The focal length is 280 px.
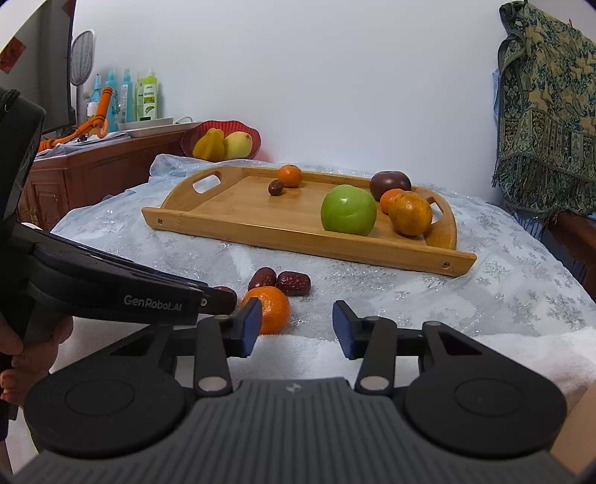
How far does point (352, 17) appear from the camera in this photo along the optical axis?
0.60m

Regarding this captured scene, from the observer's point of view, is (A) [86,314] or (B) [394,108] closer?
(A) [86,314]

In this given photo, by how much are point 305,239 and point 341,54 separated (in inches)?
26.25

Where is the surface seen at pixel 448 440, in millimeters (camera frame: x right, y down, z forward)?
(29, 38, 35)

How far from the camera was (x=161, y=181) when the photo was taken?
0.52 meters

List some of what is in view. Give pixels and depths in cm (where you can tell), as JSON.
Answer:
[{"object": "orange", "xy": [270, 309], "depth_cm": 18.6}, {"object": "white towel", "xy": [522, 354]}, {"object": "wooden cabinet", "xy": [93, 175], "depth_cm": 45.0}, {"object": "green apple", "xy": [348, 210], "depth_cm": 26.4}, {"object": "red bowl", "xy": [224, 129]}, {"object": "wooden tray", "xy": [261, 238], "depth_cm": 28.4}]

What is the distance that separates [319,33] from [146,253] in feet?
2.48

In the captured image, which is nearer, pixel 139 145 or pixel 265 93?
pixel 139 145

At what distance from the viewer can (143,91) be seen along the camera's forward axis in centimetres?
69.1

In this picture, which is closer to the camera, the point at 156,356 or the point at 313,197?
the point at 156,356

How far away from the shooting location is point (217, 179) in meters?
0.47

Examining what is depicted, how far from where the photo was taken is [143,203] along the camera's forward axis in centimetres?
42.0

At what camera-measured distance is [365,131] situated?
74.2 cm

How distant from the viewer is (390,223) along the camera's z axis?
33.9 centimetres

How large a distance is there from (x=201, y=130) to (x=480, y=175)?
0.85 meters

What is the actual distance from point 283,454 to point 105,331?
19.6 cm

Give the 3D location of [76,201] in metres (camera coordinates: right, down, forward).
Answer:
(-0.443, -0.073, 0.430)

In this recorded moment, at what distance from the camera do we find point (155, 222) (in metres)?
0.31
